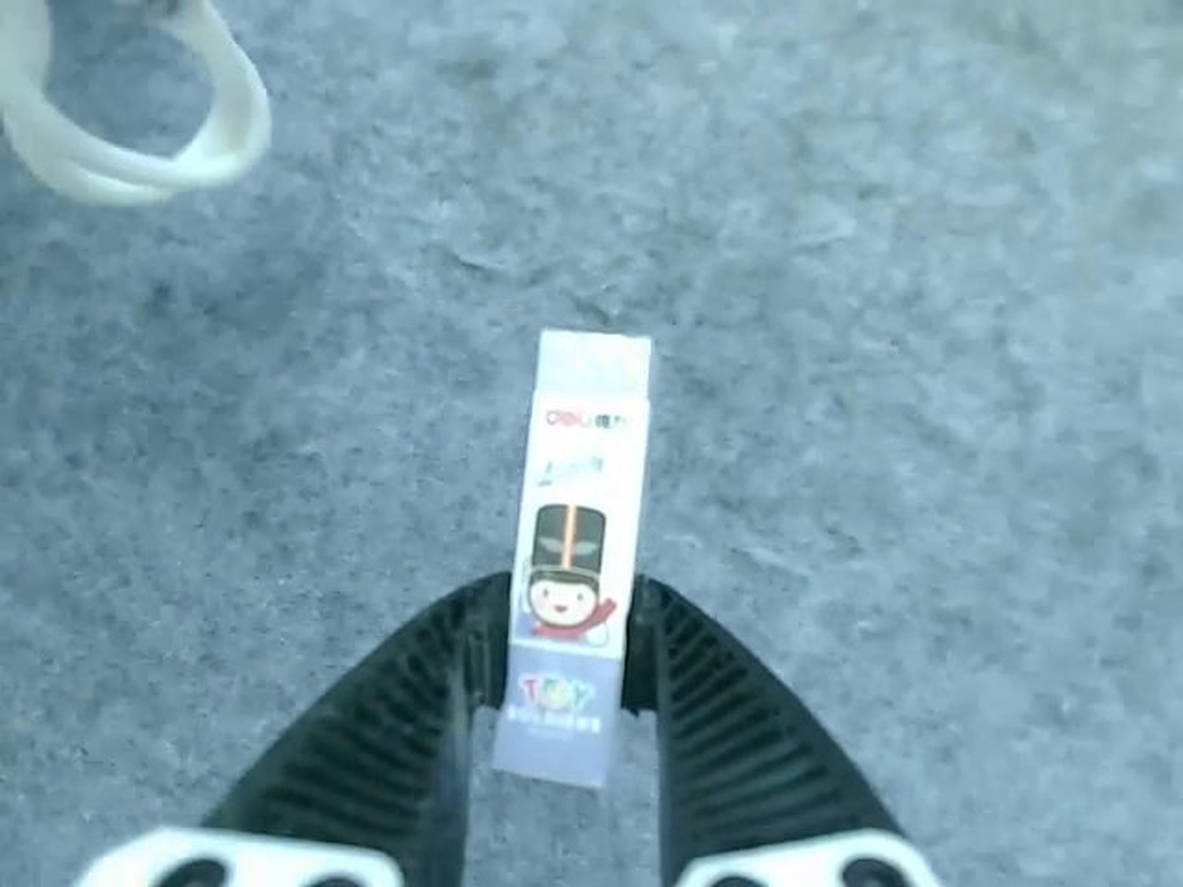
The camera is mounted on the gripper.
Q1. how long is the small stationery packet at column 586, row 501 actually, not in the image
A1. 64 millimetres

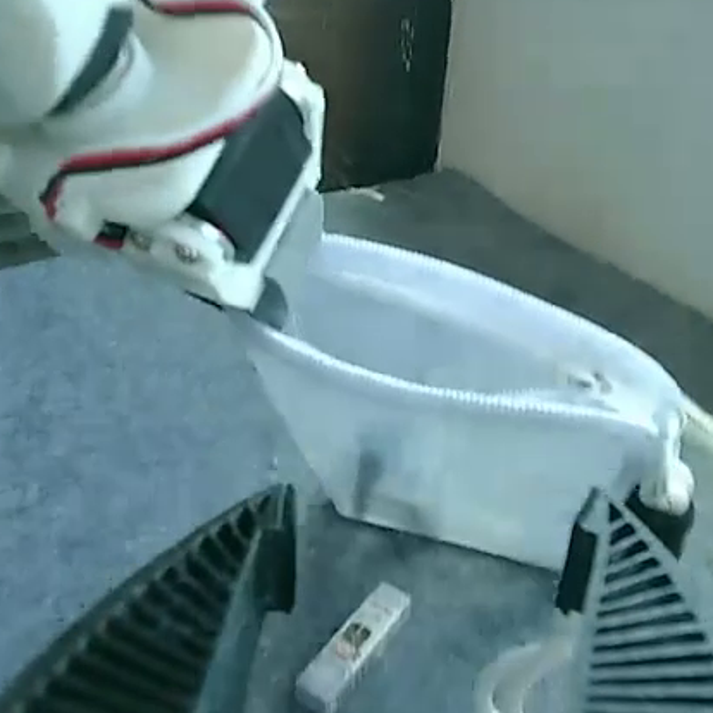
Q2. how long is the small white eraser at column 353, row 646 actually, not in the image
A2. 60 millimetres

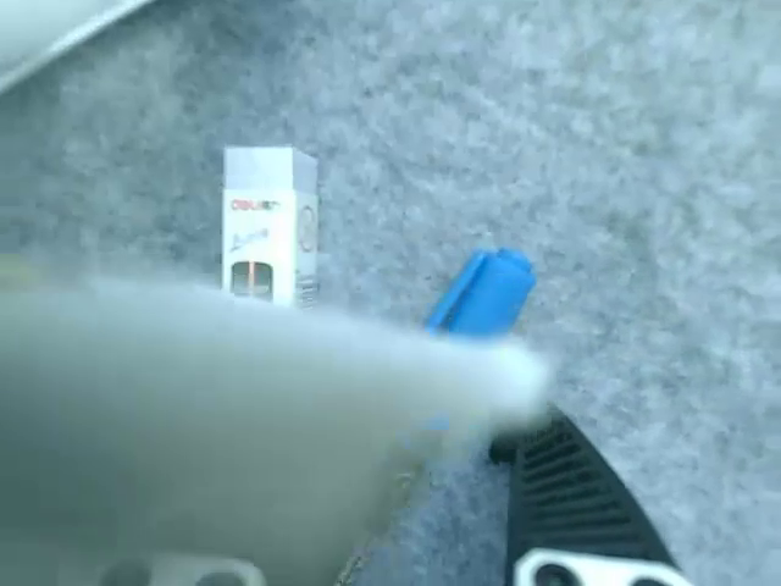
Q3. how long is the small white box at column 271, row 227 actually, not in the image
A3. 31 millimetres

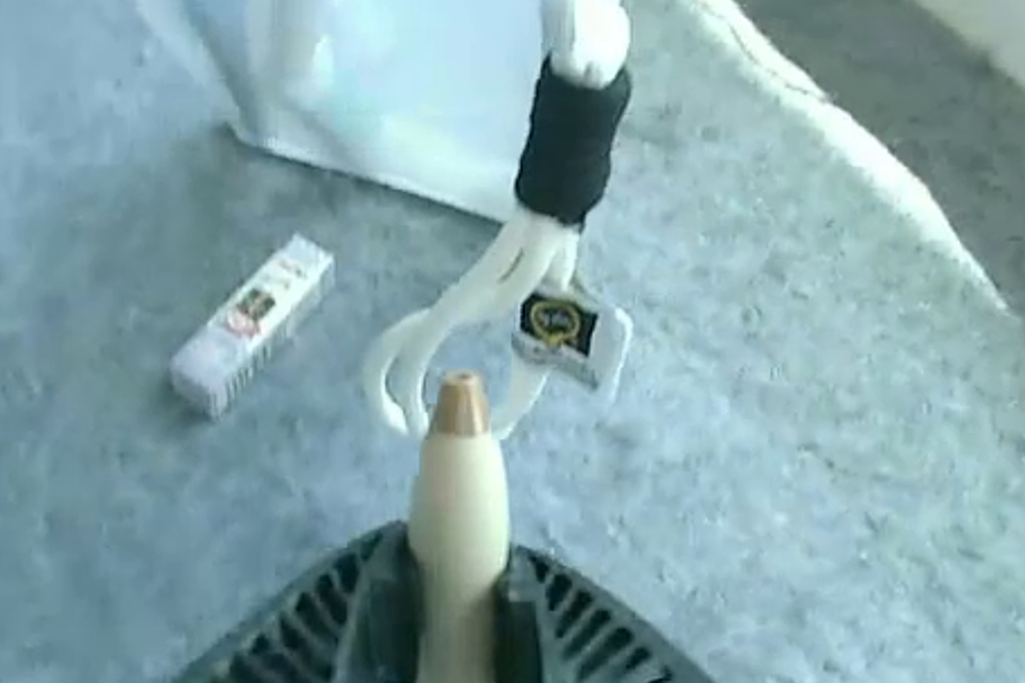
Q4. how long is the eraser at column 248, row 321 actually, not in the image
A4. 59 millimetres

